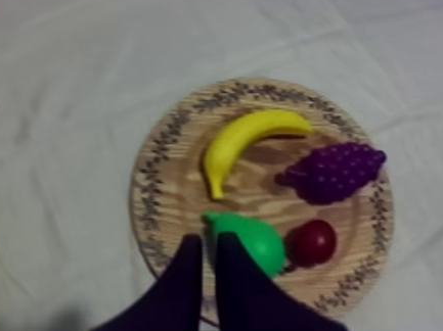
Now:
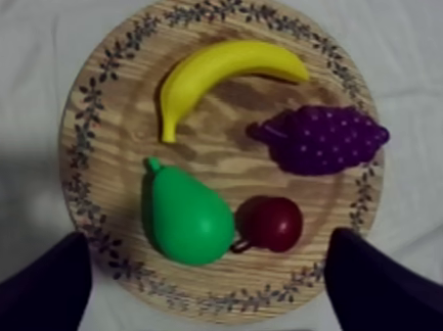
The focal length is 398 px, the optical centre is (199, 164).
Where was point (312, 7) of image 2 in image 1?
[301, 77]
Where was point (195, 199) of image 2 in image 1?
[250, 229]
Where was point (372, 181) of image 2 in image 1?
[383, 196]
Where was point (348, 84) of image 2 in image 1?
[344, 128]
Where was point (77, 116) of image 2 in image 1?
[142, 191]
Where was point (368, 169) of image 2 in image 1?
[377, 187]
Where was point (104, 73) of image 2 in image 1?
[157, 156]
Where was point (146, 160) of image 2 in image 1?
[203, 216]
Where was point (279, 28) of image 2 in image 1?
[281, 98]
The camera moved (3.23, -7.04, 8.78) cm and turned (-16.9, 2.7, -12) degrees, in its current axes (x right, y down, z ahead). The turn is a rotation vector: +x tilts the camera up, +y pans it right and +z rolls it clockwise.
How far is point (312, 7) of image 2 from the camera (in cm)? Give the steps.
Match in image 1: (301, 77)
Lens distortion: too large to triangulate
Estimated depth: about 41.1 cm
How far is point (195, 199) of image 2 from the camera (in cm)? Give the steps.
Match in image 1: (250, 229)
Lens distortion: small
With the camera's turn undone = (250, 229) rotated by (16.9, -2.7, 12) degrees = (229, 119)
Shift in y = 119 - 199 = -80 px
Pixels from centre = 119 - 164 = -45 px
Depth = (focal length * move down - pixels from centre * move ahead) / shift = (398 * (-7.04) - (-45) * 8.78) / (-80) = (-2801.92 - (-395.1)) / (-80) = -2406.82 / (-80) = 30.1 cm
